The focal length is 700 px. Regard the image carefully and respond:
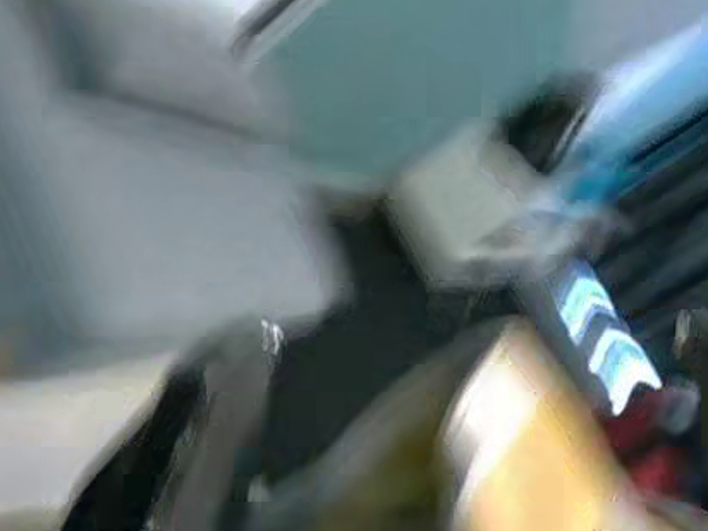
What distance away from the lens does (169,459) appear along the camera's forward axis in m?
0.078

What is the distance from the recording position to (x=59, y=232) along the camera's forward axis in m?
0.819

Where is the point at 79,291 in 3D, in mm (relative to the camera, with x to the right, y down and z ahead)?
(-303, 28, 811)

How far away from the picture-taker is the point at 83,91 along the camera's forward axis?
0.871 m

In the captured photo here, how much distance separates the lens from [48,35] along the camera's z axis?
88.8 centimetres

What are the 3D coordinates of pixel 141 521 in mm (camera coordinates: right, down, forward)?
(-21, 26, 73)

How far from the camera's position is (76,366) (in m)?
0.826

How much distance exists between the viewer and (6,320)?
84.5 cm

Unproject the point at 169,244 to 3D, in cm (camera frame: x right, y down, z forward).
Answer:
(-23.6, -2.8, 92.8)

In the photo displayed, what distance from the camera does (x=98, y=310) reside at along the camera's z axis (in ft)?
2.677

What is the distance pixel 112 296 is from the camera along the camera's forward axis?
83.0 cm

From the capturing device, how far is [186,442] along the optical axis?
8.0 centimetres
